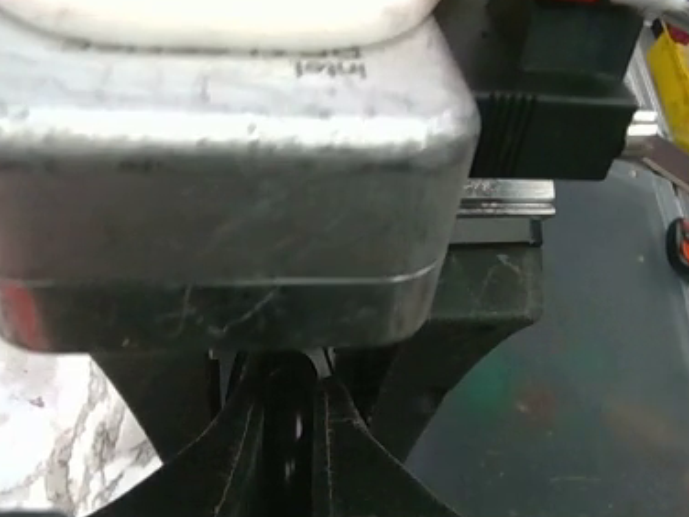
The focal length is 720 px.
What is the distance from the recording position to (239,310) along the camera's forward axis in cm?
6.0

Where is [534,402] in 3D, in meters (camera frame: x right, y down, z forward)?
(0.169, 0.129, 0.638)

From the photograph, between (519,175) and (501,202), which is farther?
(501,202)

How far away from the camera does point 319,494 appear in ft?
0.279

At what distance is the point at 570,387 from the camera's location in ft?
2.199

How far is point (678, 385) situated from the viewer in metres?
0.745

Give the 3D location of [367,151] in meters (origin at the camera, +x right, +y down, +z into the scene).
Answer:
(0.002, -0.007, 0.051)

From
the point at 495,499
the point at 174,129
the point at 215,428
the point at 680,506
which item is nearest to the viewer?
the point at 174,129

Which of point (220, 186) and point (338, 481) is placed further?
point (338, 481)

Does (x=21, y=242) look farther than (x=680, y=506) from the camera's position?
No

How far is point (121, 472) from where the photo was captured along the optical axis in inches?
17.53

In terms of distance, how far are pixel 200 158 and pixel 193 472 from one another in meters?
0.056

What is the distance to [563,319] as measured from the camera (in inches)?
28.21

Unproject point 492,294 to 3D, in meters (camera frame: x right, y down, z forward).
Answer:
(0.023, 0.006, 0.115)

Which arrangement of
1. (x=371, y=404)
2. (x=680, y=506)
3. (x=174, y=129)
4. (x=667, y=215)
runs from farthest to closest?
(x=667, y=215), (x=680, y=506), (x=371, y=404), (x=174, y=129)

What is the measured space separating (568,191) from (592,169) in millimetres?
816

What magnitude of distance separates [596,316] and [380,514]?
2.342 ft

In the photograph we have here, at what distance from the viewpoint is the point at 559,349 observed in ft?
2.265

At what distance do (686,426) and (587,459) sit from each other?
15.4 cm

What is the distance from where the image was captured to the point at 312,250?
57 mm

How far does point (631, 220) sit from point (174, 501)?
86.9cm

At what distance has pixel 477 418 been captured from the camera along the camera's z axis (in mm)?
600

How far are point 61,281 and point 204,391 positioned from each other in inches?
3.34
